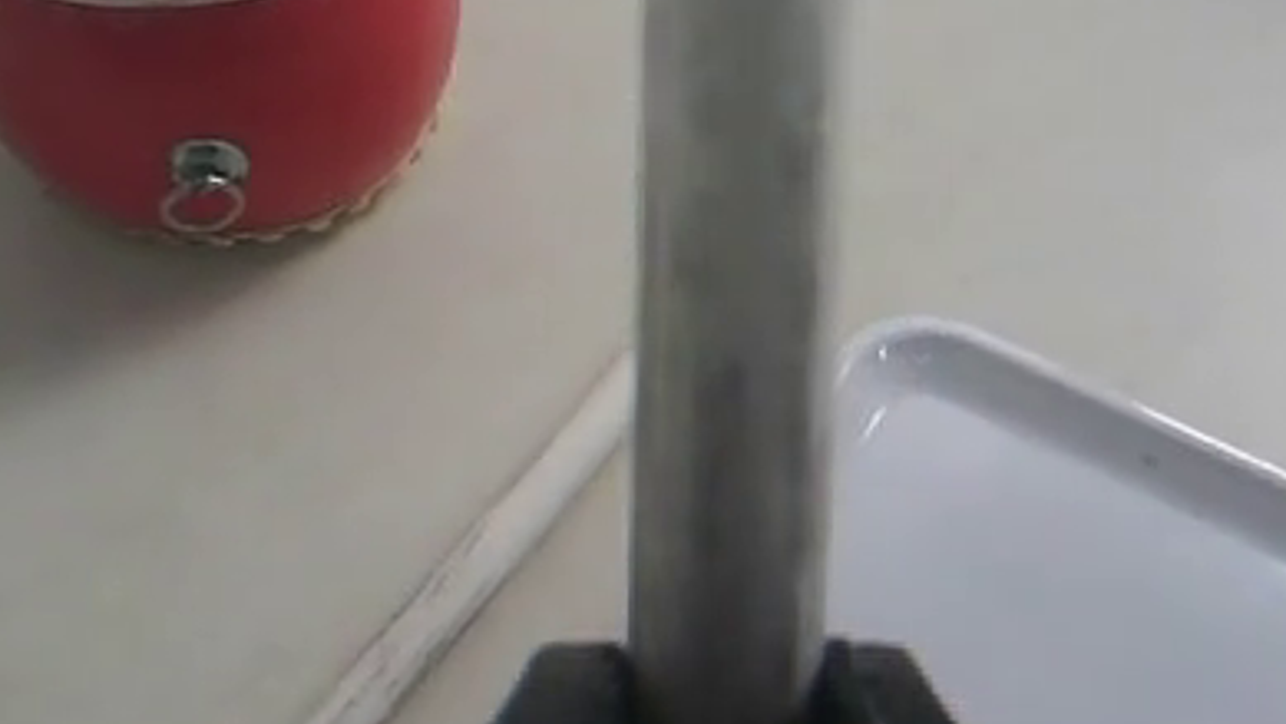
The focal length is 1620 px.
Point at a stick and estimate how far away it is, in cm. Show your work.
Position in the image: (735, 107)
Edge pixels: (634, 400), (819, 405)
Apparent size = sqrt((819 - 634)^2 + (405 - 400)^2) = 185 px
Physical size ≈ 1.2 cm
Depth = focal length * physical size / apparent size = 1620 * 1.2 / 185 = 10.5 cm
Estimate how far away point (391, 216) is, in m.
0.473
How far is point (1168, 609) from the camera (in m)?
0.411
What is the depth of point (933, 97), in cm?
52.0
